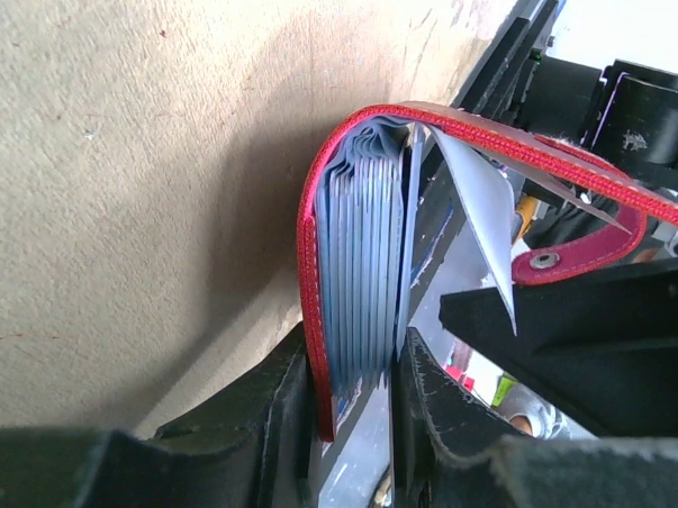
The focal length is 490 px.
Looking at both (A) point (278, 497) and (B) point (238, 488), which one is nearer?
(B) point (238, 488)

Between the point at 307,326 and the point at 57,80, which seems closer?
the point at 57,80

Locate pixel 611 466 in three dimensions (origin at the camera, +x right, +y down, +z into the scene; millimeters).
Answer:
(18, 14, 30)

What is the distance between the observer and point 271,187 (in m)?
0.139

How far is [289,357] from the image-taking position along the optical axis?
0.108 metres

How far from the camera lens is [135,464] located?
0.042 m

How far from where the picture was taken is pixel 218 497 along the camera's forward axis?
53mm

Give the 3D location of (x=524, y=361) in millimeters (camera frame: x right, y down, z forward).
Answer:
(63, 37, 160)

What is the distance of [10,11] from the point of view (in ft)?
0.220

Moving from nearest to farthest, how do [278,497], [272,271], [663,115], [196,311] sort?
[278,497]
[196,311]
[272,271]
[663,115]

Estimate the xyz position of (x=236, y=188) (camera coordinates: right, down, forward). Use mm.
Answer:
(-25, -17, 125)

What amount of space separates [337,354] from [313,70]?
7.8 centimetres

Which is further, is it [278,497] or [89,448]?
[278,497]

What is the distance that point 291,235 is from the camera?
16.2 centimetres

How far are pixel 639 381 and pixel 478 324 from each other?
0.053 meters

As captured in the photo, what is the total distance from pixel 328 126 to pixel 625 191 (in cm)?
9.0

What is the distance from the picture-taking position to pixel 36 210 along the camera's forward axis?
81 mm

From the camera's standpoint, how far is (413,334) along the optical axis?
4.98 inches

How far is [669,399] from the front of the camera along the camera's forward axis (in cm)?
14.0

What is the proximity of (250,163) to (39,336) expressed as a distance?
60 millimetres

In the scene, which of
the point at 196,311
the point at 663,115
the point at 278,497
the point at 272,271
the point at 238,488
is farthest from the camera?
the point at 663,115

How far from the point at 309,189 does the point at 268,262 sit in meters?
0.055

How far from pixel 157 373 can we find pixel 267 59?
81 mm
